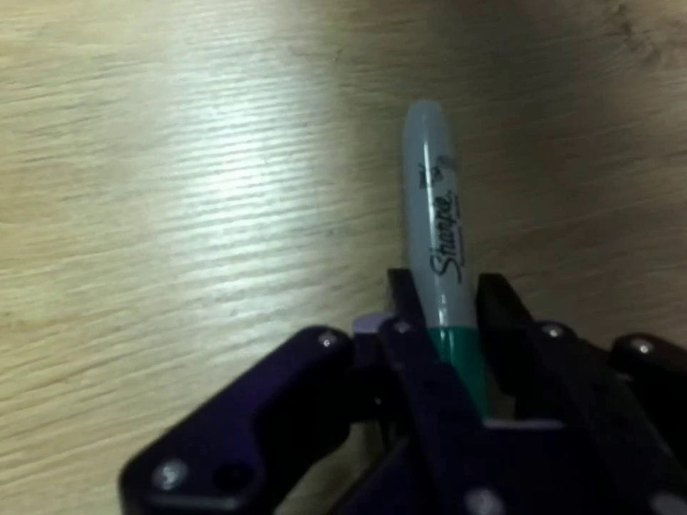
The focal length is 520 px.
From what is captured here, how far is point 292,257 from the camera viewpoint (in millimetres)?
186

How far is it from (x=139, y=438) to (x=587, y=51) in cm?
23.0

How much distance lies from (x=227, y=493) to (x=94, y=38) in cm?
19.5

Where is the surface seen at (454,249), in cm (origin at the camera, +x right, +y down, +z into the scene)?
(3.5, -0.3, 16.8)

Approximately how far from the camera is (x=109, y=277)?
17.9 cm

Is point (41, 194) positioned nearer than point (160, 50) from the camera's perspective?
Yes

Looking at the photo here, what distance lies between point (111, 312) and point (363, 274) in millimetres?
86

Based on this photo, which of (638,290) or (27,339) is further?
(638,290)

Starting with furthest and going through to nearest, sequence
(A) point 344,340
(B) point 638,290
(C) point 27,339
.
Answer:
1. (B) point 638,290
2. (C) point 27,339
3. (A) point 344,340

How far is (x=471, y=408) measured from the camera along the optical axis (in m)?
0.09

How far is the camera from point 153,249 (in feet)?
0.60

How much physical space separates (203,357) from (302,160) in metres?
0.08

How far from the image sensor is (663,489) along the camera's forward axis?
7.1 centimetres

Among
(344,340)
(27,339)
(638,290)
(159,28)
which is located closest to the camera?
(344,340)

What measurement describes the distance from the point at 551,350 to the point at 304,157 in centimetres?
11.8

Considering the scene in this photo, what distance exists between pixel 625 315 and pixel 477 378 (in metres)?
0.07

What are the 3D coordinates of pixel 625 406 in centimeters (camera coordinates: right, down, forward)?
(4.9, 2.6, 9.3)

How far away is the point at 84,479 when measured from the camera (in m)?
0.16

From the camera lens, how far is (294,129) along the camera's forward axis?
203 mm

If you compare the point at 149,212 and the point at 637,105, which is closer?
the point at 149,212

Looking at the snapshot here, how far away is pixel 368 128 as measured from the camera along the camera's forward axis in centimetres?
20.6

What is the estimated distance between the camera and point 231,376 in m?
0.17

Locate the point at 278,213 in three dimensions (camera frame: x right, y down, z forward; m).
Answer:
(-0.024, -0.016, 0.191)
